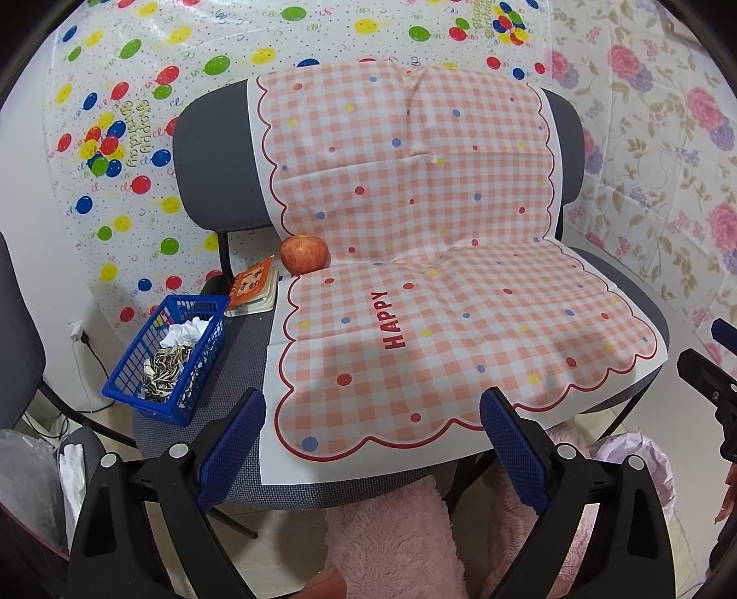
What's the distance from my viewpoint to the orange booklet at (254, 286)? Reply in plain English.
That's 39.7 cm.
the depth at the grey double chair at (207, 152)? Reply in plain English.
It's roughly 36.1 cm from the lens.
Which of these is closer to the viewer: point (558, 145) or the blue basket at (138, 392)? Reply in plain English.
The blue basket at (138, 392) is closer.
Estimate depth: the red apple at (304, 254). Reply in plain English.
It's roughly 44.1 cm from the lens.
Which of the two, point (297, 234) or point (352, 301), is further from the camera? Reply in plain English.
Farther: point (297, 234)
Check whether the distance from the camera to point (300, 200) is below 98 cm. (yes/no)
Yes
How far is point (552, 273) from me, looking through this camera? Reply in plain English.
Somewhere near 42.9 cm.
